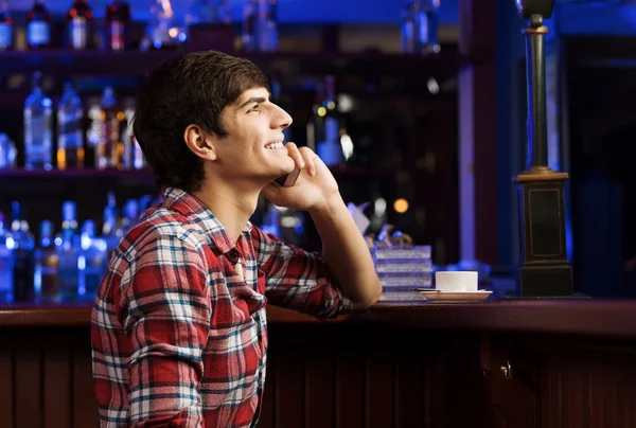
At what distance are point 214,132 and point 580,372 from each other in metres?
0.68

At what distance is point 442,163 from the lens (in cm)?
451

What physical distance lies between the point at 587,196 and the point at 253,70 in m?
3.05

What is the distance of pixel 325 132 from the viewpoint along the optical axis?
12.4 ft

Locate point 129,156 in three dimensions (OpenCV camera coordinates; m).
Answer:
(-0.75, -0.23, 3.69)

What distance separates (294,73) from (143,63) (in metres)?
0.62

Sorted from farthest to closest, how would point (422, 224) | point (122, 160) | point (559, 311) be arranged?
point (422, 224)
point (122, 160)
point (559, 311)

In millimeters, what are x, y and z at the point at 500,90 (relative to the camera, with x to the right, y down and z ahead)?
(787, -532, 3998)

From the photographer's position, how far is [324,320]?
5.89 feet

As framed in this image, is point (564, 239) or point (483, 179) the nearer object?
point (564, 239)

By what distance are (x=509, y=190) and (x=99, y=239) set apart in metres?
1.71

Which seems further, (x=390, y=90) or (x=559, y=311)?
(x=390, y=90)

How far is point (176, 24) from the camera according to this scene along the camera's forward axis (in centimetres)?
376

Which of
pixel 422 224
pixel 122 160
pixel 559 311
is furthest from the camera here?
pixel 422 224

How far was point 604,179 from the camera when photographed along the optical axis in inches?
168

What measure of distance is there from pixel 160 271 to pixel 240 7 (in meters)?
3.51

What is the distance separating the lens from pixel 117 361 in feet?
4.44

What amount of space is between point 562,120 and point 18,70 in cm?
228

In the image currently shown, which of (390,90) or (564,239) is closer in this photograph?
(564,239)

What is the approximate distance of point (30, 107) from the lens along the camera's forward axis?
12.1ft

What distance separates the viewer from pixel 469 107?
3881mm

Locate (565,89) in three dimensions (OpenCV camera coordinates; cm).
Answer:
(109, -55, 409)

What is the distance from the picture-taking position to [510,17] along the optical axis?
401cm
